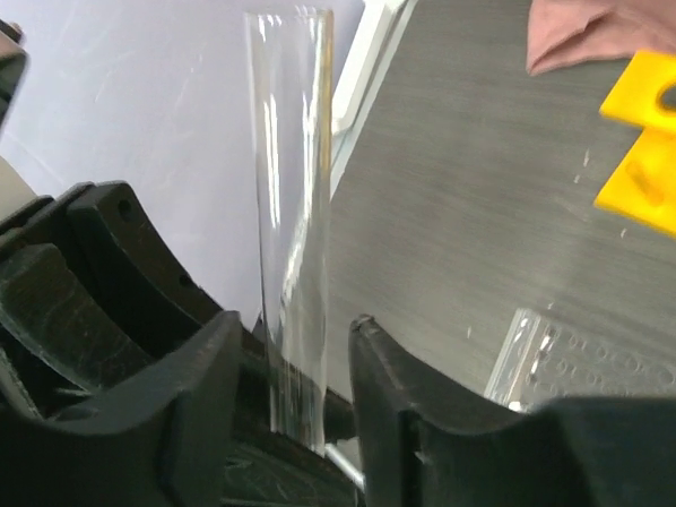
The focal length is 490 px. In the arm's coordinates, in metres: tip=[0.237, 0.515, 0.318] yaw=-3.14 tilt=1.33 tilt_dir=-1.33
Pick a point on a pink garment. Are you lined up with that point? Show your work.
Pink garment: at (595, 23)
Going straight down, the gripper lands at: (589, 392)
Gap right in the picture ≈ 0.067 m
Gap up in the picture ≈ 0.271 m
Picture right, in the arm's axes = (cos(yaw), sin(yaw)) = (cos(-3.14), sin(-3.14)) = (-1.000, -0.002)
Picture up, in the arm's axes = (-sin(yaw), cos(yaw)) = (0.002, -1.000)
Move = gap right * picture right + gap up * picture up = 0.067 * (-1.000, -0.002) + 0.271 * (0.002, -1.000) = (-0.066, -0.271) m
New position = tip + move = (0.237, 0.515) + (-0.066, -0.271) = (0.171, 0.244) m
Length of the move = sqrt((-0.066)^2 + (-0.271)^2) = 0.279 m
Lined up (within 0.02 m)? 0.279 >= 0.02, so no
